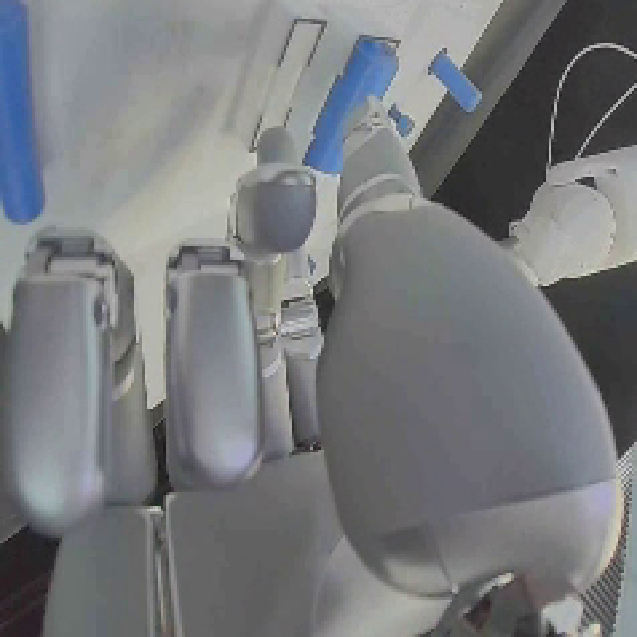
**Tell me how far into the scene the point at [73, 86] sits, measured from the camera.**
About 8 cm from the camera.

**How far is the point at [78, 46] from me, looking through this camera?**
That's 8 cm.

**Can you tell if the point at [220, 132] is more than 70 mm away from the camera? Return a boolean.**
True

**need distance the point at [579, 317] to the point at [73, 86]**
That's roughly 119 cm.

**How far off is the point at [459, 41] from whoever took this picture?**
Looks like 25 cm.

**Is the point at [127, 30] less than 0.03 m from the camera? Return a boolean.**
False

